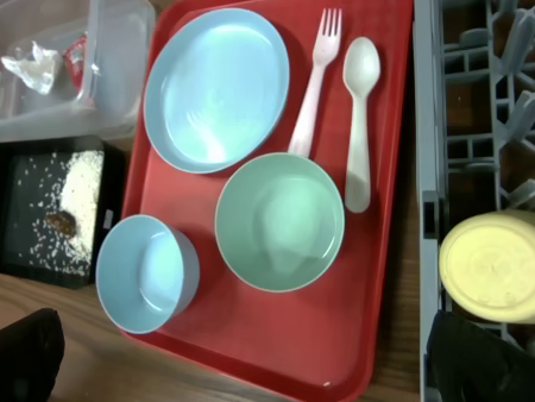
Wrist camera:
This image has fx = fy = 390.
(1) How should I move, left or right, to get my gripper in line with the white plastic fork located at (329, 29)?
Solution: right
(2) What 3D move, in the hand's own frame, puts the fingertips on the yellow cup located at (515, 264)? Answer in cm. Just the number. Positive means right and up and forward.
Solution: [+13.9, -4.8, +9.2]
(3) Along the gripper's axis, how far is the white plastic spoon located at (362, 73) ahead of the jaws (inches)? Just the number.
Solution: 11.6
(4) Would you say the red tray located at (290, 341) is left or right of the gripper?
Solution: right
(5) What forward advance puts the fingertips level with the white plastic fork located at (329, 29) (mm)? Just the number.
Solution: 338
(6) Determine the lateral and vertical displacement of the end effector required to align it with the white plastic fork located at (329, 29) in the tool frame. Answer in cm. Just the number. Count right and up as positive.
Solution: [+8.0, +5.5]
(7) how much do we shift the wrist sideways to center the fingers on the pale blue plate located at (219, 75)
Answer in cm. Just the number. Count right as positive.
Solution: -3.3
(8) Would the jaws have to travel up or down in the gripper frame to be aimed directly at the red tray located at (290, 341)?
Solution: down
